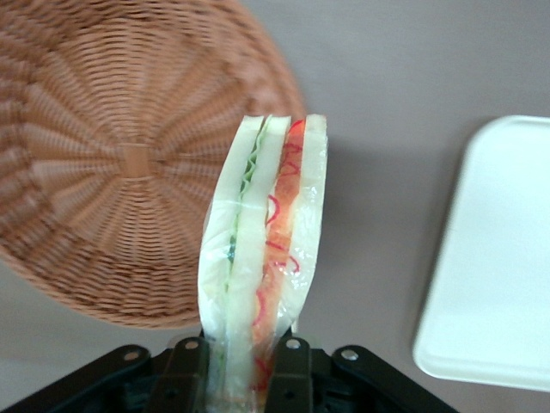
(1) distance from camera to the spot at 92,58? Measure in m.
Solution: 0.264 m
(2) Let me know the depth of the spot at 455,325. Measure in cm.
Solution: 33.7 cm
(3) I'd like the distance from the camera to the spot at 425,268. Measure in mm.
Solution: 320 mm
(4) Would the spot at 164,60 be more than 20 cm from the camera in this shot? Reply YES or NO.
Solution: YES
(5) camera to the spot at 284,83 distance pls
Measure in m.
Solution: 0.219 m
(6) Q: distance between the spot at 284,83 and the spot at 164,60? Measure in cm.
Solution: 10.8 cm
